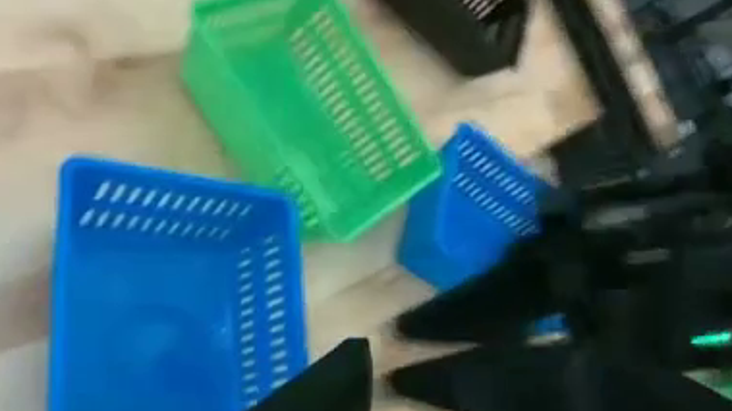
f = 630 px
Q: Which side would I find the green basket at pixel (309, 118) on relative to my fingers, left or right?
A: left
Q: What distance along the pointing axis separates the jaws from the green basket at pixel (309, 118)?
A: 34.2 centimeters
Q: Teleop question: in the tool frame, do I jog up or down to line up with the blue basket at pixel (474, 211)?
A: down
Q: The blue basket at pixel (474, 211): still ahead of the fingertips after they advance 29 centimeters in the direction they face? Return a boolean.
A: true
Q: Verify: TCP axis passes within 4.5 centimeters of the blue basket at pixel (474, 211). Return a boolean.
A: false
